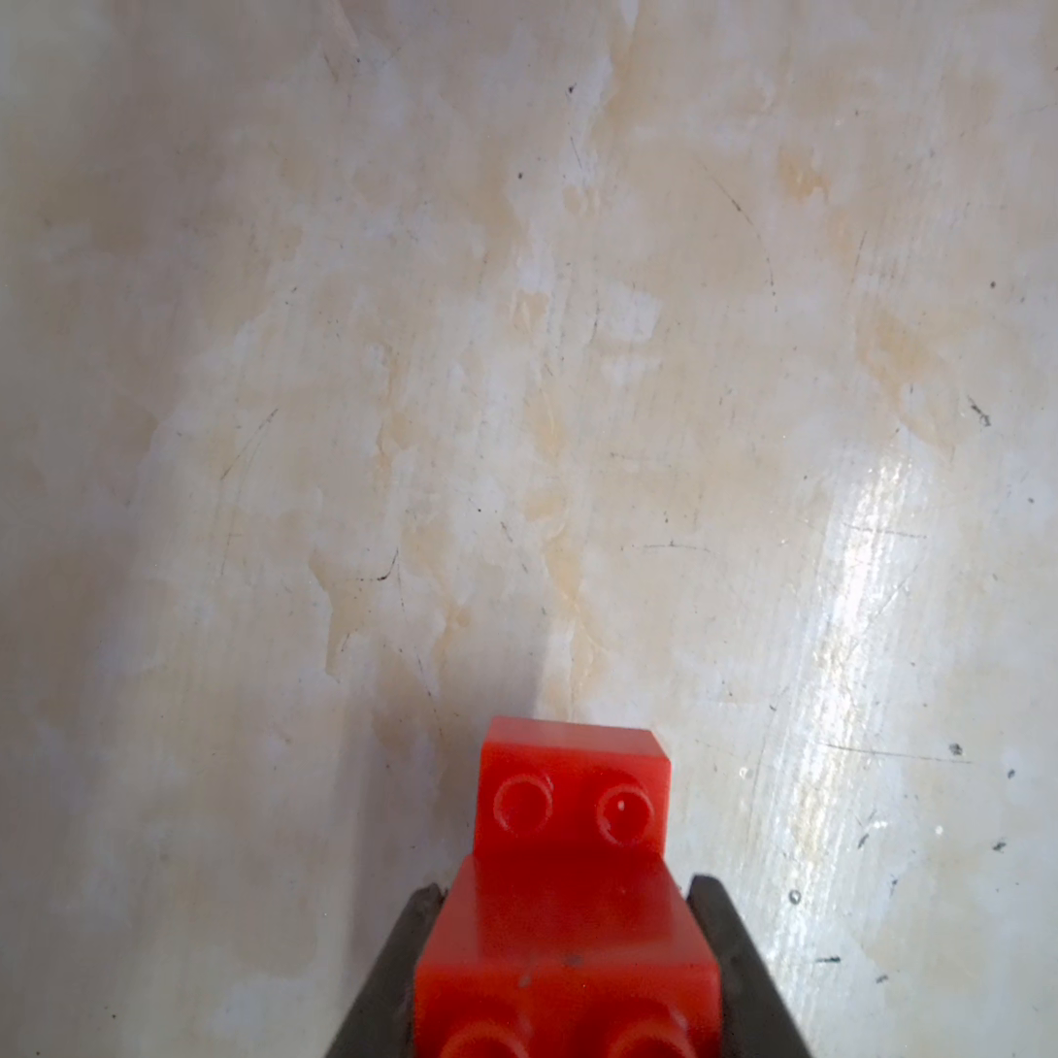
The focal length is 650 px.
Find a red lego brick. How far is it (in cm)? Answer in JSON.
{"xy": [575, 782], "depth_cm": 10.7}
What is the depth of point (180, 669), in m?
0.161
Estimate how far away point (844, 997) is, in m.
0.166
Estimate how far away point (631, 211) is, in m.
0.166
